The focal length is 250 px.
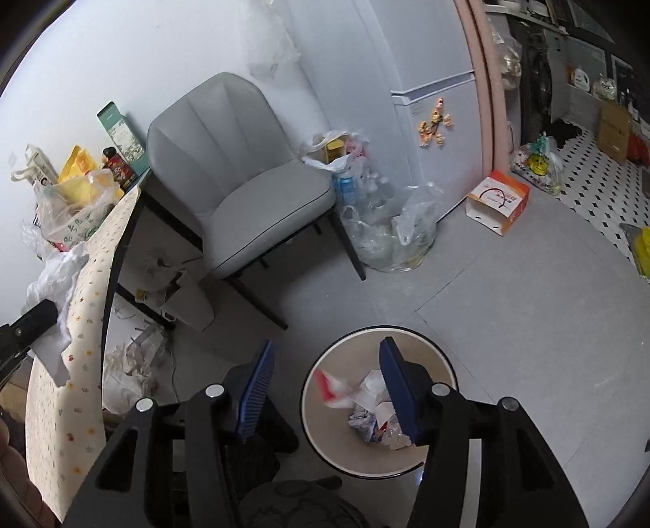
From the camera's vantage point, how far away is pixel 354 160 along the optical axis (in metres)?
0.892

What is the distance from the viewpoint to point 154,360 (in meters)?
1.136

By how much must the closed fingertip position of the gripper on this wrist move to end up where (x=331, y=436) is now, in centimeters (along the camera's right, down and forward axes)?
(1.0, 24.3, 25.0)

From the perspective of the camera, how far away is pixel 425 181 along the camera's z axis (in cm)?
78.5

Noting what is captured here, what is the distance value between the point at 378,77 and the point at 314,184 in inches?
15.87

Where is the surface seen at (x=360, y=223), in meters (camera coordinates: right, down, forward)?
(0.120, -0.186, 0.816)

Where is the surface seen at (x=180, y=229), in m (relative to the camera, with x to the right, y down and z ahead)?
(-0.634, -0.215, 0.949)

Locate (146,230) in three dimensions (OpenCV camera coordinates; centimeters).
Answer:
(-84.7, -23.2, 95.3)

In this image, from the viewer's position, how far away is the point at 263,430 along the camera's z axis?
0.660 metres

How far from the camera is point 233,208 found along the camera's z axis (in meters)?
0.783

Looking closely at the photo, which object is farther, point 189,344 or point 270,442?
point 189,344

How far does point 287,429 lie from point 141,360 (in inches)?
40.65

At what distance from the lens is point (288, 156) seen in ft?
2.704

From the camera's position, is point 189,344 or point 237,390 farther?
point 189,344

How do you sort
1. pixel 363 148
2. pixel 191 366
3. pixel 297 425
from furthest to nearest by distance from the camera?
1. pixel 191 366
2. pixel 363 148
3. pixel 297 425

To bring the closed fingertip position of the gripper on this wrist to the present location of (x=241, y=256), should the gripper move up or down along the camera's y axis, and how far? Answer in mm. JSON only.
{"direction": "up", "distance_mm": 96}

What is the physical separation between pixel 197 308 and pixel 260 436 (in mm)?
703

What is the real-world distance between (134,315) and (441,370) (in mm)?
1509

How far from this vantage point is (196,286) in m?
1.101

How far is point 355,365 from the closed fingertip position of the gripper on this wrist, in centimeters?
36.7

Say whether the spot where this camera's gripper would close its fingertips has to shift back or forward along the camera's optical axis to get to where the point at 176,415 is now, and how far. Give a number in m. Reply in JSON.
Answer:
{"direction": "back", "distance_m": 0.064}

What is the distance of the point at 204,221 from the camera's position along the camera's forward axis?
0.825 metres

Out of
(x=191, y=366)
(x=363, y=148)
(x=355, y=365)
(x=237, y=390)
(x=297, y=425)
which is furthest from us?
(x=191, y=366)

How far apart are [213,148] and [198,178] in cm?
12.7

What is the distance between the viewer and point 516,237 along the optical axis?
2.590 ft

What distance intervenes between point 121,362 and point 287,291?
1077mm

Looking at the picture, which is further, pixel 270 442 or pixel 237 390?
pixel 270 442
